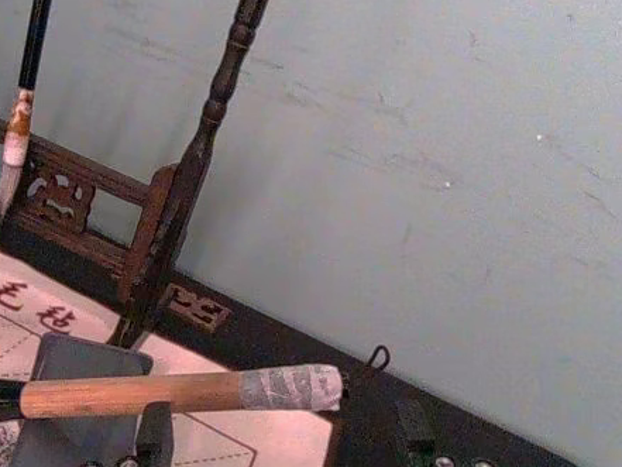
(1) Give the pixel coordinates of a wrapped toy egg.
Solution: not in view
